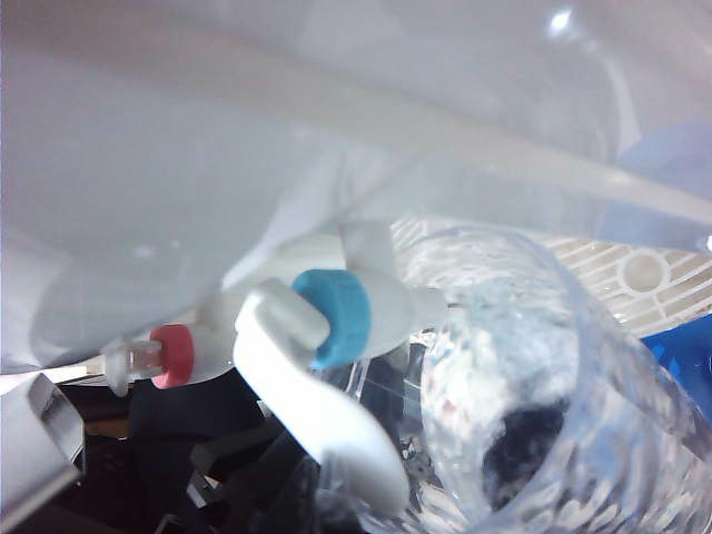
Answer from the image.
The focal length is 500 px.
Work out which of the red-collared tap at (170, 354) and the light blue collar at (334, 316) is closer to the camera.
light blue collar

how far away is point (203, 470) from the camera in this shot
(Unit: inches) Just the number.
6.9

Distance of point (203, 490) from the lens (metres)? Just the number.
0.173

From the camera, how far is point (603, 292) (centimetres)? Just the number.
26.9

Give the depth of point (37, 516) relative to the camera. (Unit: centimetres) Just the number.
11.4

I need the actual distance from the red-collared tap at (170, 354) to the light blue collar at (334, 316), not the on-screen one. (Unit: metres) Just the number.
0.108

